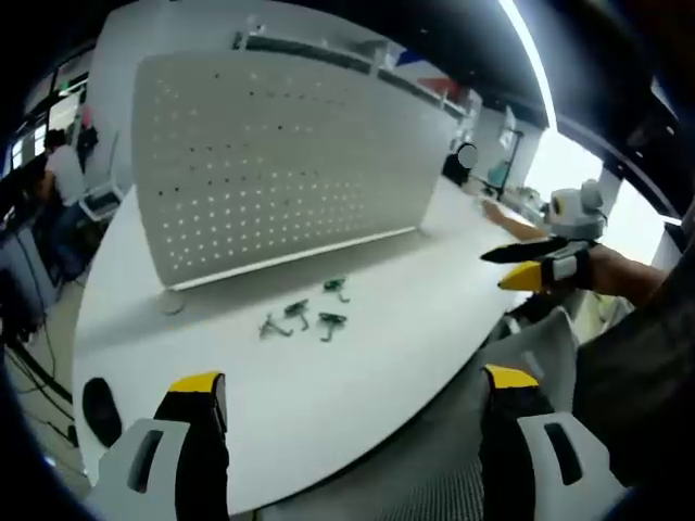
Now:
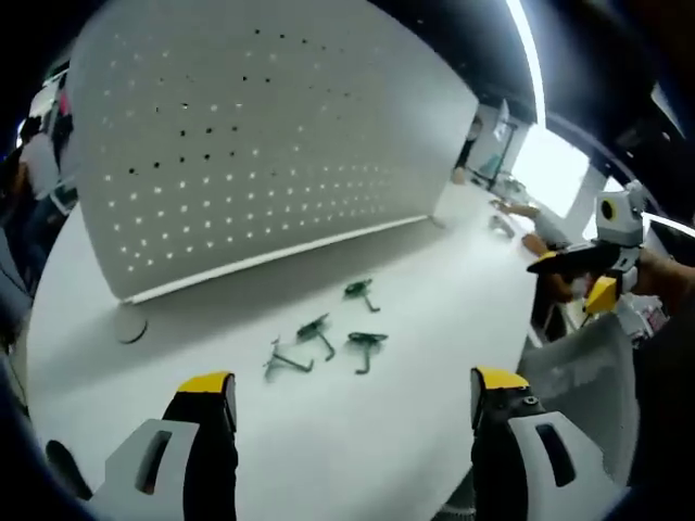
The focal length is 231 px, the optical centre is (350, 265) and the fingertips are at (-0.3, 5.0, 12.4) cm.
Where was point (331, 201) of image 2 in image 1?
[327, 218]
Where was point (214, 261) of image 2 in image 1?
[235, 263]
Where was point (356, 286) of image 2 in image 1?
[332, 283]
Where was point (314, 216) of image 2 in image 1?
[313, 230]
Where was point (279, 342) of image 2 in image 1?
[272, 315]
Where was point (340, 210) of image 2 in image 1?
[338, 224]
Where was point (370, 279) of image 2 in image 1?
[344, 278]
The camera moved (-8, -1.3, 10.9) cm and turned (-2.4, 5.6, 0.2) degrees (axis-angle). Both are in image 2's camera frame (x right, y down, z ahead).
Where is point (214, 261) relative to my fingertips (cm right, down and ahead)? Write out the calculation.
In image 1: (235, 263)
Lens distortion: too large to triangulate
Depth ≈ 24.8 cm
Right of the camera ≈ -16.7 cm
Down from the camera ≈ -0.6 cm
Offset = (right, down, depth) - fingertips = (-16.7, -0.6, 24.8) - (-0.3, 5.0, 12.4) = (-16.4, -5.6, 12.4) cm
Between the fingers? no
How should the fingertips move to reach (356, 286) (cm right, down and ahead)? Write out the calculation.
In image 1: (332, 283)
Lens distortion: small
With the camera's turn undone = (332, 283) rotated by (2.4, -5.6, -0.2) degrees = (309, 274)
Disparity in x = 309 - 356 = -47 px
Pixels from centre = 309 - 350 = -41 px
Depth = (focal length * move right - pixels from centre * move ahead) / disparity = (231 * (-8) - (-41) * 10.9) / (-47) = (-1848 - (-446.9)) / (-47) = -1401.1 / (-47) = 29.8 cm
Right of the camera = (x - centre x) * depth / focal length = (356 - 350) * 29.8 / 231 = 0.8 cm
Down from the camera = (y - centre y) * depth / focal length = (286 - 265) * 29.8 / 231 = 2.7 cm
Offset = (right, down, depth) - fingertips = (0.8, 2.7, 29.8) - (-0.3, 5.0, 12.4) = (1.1, -2.3, 17.4) cm
Between the fingers? no
